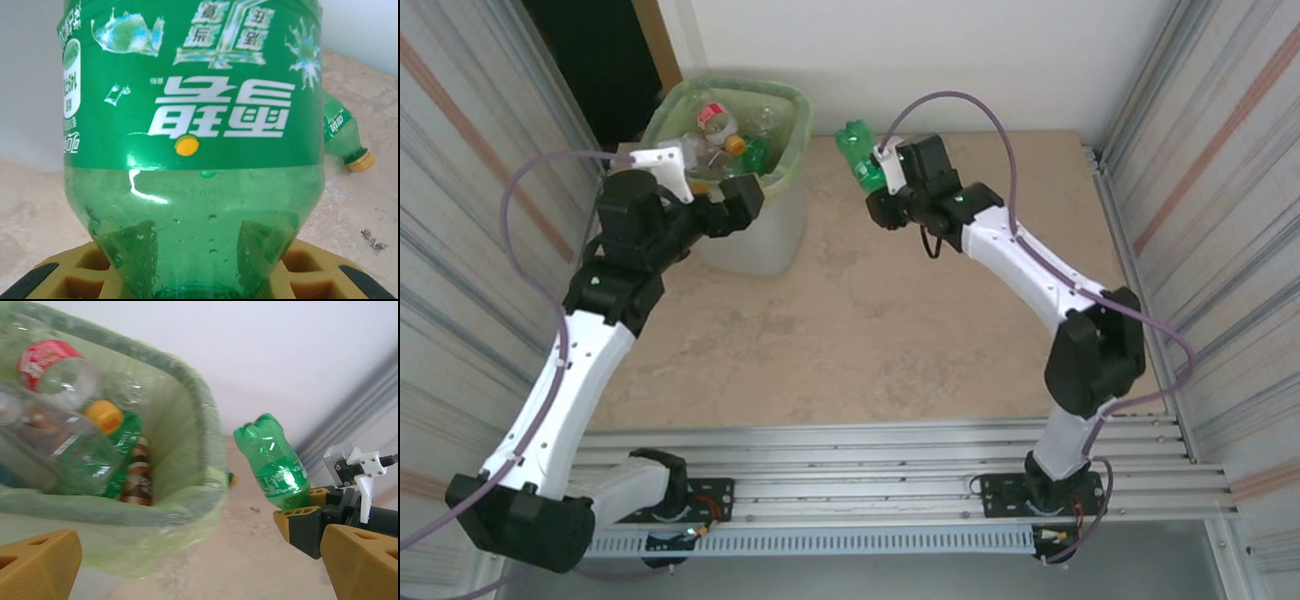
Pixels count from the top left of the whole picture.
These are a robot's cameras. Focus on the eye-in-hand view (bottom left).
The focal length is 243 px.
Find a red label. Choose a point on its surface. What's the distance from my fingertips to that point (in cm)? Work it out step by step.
Where the fingertips would meet: pixel (198, 537), depth ~ 9.4 cm
Red label: pixel (47, 360), depth ~ 20.8 cm
Forward = object depth - fingertip depth = 20.8 - 9.4 = 11.4 cm
Right of the fingertips ~ -13.0 cm
Down from the fingertips ~ -11.0 cm
Total distance = sqrt(forward**2 + right**2 + down**2) = sqrt(11.4**2 + (-13.0)**2 + (-11.0)**2) = 20.5 cm
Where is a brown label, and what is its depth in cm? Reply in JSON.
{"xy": [138, 480], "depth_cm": 30.5}
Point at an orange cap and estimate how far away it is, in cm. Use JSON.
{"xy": [103, 417], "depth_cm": 20.7}
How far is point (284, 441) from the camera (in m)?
0.315
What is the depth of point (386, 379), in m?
0.730
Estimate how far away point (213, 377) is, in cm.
63.3
